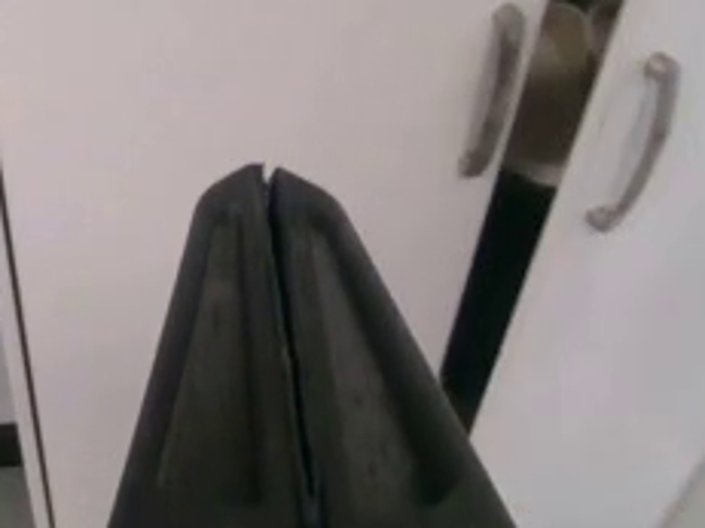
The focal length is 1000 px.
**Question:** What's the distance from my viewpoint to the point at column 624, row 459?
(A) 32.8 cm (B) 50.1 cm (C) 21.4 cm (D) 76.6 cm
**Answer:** D

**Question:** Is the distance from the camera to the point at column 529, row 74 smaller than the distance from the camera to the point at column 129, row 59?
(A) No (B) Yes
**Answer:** A

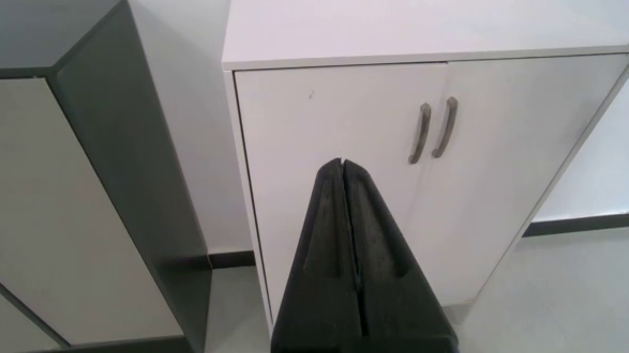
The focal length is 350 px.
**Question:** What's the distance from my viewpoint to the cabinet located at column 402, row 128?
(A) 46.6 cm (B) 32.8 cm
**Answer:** A

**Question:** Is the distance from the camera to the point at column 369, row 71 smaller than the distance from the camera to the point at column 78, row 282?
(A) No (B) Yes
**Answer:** B

